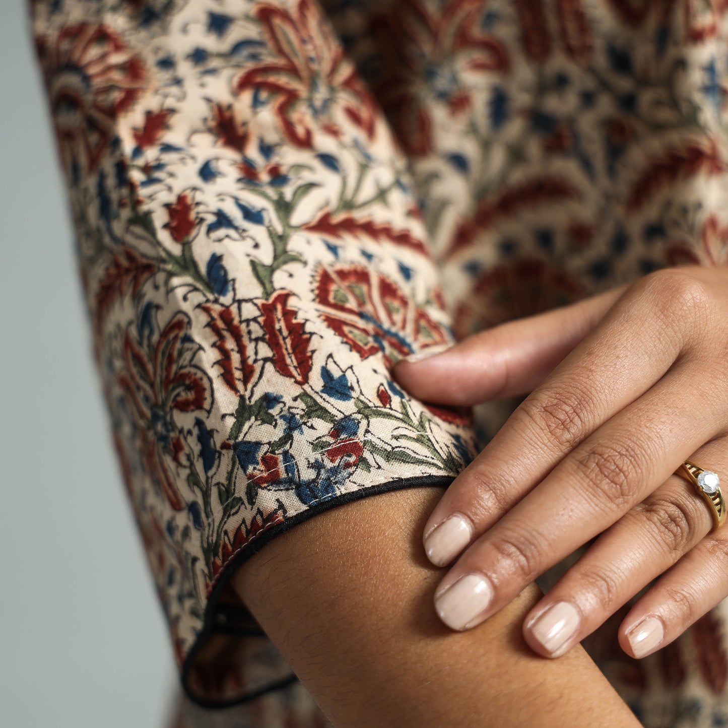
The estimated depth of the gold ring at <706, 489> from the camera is 27 centimetres.
